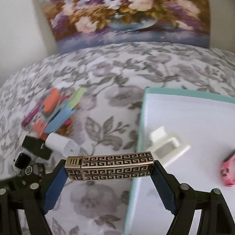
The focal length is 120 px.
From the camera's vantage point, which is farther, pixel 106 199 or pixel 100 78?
pixel 100 78

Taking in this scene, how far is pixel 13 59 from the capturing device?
500 mm

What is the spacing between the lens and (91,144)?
0.655 ft

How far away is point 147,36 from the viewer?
13.77 inches

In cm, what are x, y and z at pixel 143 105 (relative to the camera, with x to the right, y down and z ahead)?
(3.9, -1.8, 18.4)

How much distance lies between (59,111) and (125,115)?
117 mm

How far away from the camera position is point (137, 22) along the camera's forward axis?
1.047 feet

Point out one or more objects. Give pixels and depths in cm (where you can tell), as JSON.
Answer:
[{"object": "long gold-and-black patterned bar", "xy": [109, 165], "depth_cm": 9.6}, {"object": "flower painting", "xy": [124, 13]}, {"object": "teal-edged white tray", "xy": [200, 126], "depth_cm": 17.6}, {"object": "white plastic clip", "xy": [168, 146], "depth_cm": 14.7}]

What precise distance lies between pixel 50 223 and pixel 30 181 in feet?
0.301

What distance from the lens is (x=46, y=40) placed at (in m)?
0.446

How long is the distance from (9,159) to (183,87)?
44.1 centimetres

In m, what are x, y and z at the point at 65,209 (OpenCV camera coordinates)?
(-0.079, 0.143, 0.143)

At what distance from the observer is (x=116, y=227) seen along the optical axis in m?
0.121

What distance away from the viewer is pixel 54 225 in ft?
0.412

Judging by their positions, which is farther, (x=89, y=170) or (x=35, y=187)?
(x=89, y=170)

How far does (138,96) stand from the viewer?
23.5 cm

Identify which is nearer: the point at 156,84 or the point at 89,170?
the point at 89,170

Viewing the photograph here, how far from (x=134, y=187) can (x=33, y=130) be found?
0.253 m
